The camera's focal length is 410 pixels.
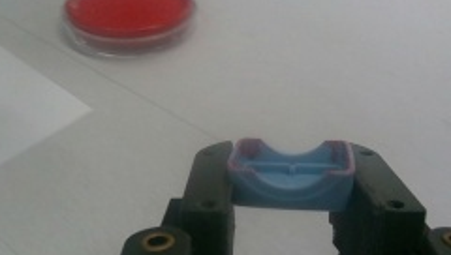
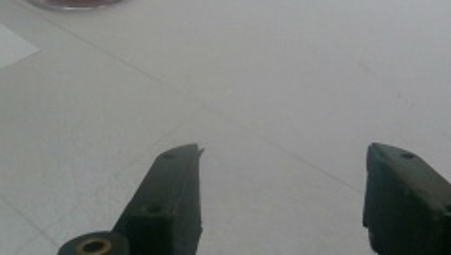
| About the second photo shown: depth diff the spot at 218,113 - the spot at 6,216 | 4 cm |
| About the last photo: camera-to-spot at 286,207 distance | 16 cm |
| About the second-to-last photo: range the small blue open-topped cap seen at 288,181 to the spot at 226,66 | 17 cm |
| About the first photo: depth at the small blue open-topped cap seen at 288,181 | 7 cm |
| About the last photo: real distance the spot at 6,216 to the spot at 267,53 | 15 cm |
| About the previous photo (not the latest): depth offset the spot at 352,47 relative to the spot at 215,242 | 19 cm |
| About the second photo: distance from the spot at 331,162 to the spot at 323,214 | 3 cm |
